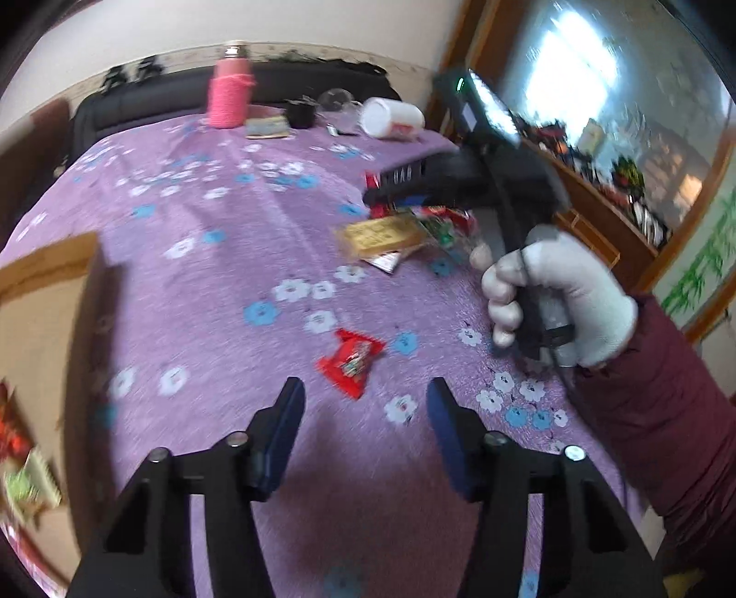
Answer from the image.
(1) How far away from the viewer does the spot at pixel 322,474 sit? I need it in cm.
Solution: 12.9 centimetres.
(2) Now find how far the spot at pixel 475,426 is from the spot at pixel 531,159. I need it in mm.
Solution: 143 millimetres.
